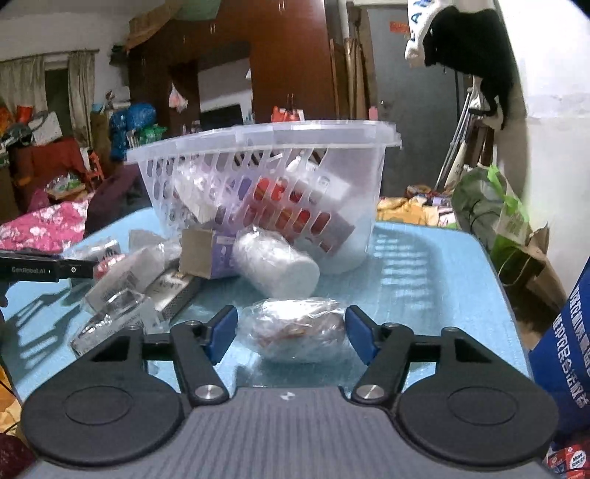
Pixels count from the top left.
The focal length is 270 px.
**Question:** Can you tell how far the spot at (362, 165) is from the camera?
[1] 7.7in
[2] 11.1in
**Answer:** 1

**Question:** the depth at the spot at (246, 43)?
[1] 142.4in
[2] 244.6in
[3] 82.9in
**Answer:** 3

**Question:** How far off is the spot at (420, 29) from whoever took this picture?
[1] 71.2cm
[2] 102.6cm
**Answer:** 1

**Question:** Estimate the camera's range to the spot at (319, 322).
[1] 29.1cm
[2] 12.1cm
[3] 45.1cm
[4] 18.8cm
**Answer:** 2

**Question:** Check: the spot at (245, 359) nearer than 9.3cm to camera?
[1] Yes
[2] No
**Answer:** 2

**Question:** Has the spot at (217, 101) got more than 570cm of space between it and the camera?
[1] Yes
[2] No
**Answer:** 2

